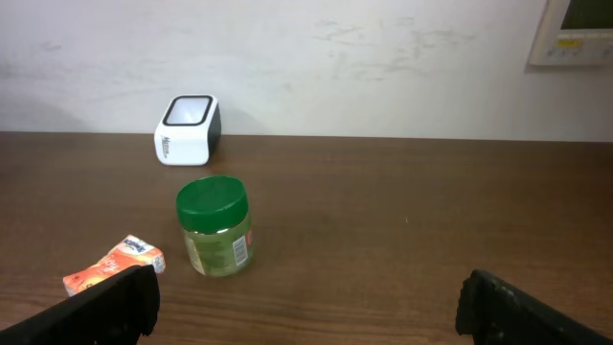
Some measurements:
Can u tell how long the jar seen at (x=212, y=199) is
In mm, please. Approx. 100 millimetres.
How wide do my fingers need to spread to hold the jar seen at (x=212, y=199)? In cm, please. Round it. Approx. 6 centimetres.
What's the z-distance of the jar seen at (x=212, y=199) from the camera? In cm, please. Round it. Approx. 29 centimetres.
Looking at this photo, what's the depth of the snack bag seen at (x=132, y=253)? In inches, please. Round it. Approx. 12 inches.
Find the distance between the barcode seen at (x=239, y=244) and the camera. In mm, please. Approx. 304 millimetres.
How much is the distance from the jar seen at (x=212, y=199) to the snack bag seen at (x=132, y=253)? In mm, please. Approx. 101 millimetres.
